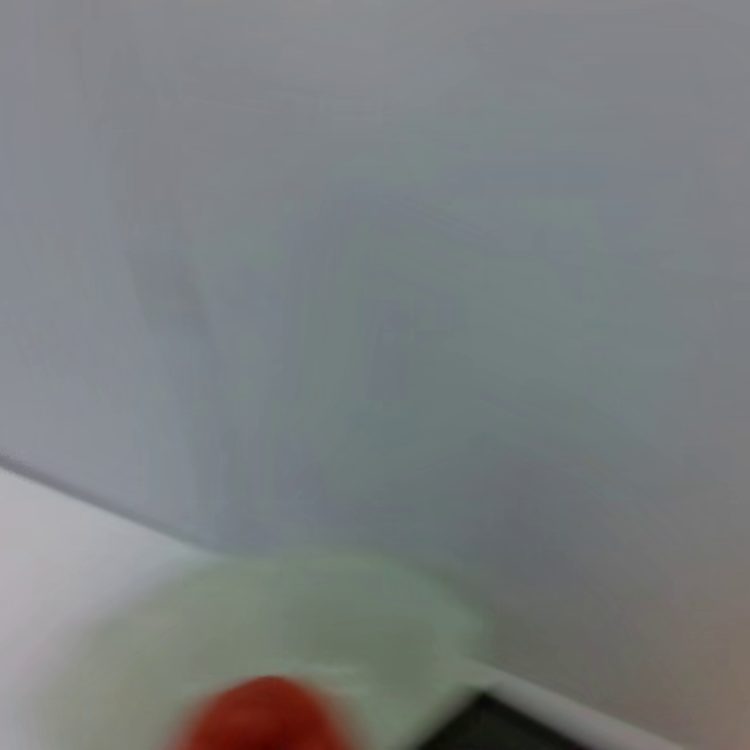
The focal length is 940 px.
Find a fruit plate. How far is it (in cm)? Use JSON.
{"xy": [294, 611], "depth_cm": 54.6}
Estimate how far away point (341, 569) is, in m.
0.56
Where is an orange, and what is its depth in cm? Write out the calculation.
Location: (264, 717)
Edges: (192, 712), (336, 712)
Apparent size = 336 - 192 = 144 px
Actual size ≈ 6.7 cm
Distance from the camera = focal length × actual size / apparent size = 940 × 6.7 / 144 = 43.7 cm
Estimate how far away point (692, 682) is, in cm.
46.7
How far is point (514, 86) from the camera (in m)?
0.38
